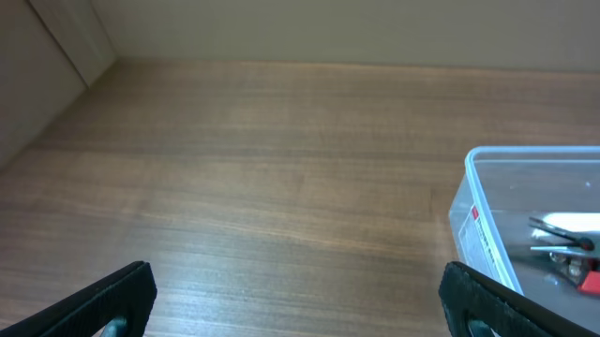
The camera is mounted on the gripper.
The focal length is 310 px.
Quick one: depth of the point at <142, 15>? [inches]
23.1 inches
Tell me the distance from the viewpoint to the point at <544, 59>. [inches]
20.3 inches
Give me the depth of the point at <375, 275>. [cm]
32.1 centimetres
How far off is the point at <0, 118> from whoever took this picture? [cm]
46.8 centimetres
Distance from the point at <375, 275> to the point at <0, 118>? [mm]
597 millimetres
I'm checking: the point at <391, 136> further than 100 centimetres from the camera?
no
